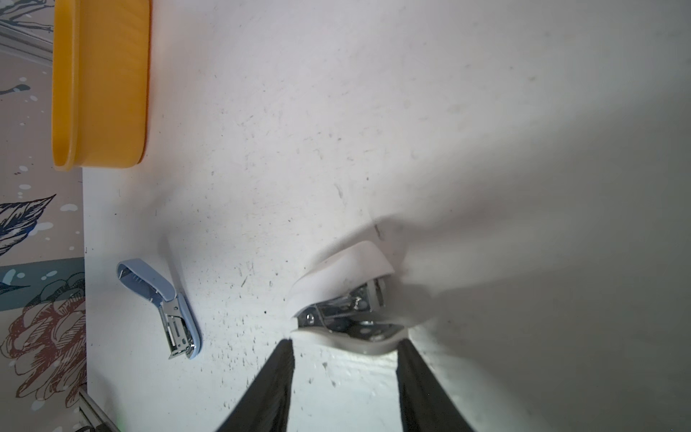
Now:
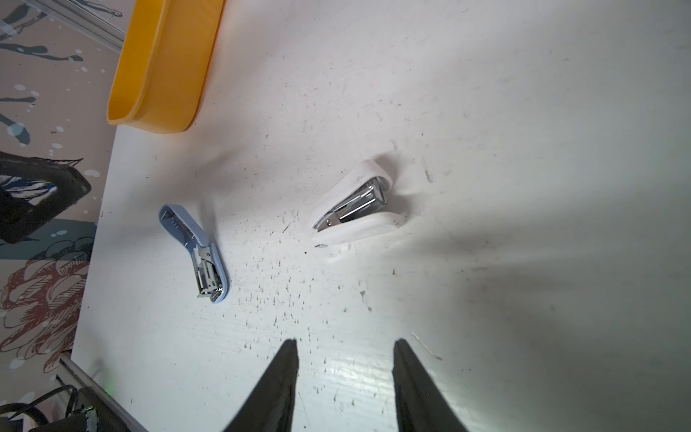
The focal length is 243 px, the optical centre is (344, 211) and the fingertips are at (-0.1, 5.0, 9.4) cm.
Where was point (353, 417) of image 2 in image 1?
out of view
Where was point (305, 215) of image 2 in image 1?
[259, 269]
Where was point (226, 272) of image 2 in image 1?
[197, 325]
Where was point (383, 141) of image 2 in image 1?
[327, 185]
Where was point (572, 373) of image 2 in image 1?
out of view
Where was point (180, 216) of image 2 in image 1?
[138, 272]
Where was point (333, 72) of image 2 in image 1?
[266, 96]
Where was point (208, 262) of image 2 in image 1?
[176, 318]
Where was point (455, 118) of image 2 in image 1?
[403, 159]
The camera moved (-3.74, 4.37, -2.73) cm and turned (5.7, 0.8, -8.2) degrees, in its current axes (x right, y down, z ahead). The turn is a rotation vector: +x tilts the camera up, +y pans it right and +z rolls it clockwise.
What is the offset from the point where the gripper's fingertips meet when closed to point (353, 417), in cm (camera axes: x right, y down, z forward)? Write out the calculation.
Match in image 1: out of view, so can't triangulate
Depth ≈ 14.8 cm
Right of the camera ≈ 0.6 cm
Down from the camera ≈ 11.7 cm
From the fingertips = (right, down, depth) − fingertips = (0.6, 11.7, 14.8) − (-0.1, 5.0, 9.4) = (0.7, 6.7, 5.4) cm
Would closing now pinch that exact spot? no
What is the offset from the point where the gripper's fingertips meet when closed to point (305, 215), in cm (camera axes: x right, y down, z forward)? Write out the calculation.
Match in image 1: (259, 269)
Lens distortion: small
With the camera's turn undone = (259, 269) rotated by (-5.7, -0.8, 8.2) degrees = (243, 282)
Parallax in y = 282 − 215 = 67 px
Pixels from centre = 282 − 211 = 71 px
Depth = (focal length × move down − pixels from centre × move ahead) ÷ parallax = (243 × 4.37 − 71 × (-2.73)) ÷ 67 = (1061.91 − (-193.83)) ÷ 67 = 1255.74 ÷ 67 = 18.7 cm
Right of the camera = (x − centre x) × depth ÷ focal length = (305 − 344) × 18.7 ÷ 243 = -3.0 cm
Down from the camera = (y − centre y) × depth ÷ focal length = (215 − 211) × 18.7 ÷ 243 = 0.3 cm
From the fingertips = (right, down, depth) − fingertips = (-3.0, 0.3, 18.7) − (-0.1, 5.0, 9.4) = (-2.9, -4.7, 9.3) cm
Would closing now pinch that exact spot? no
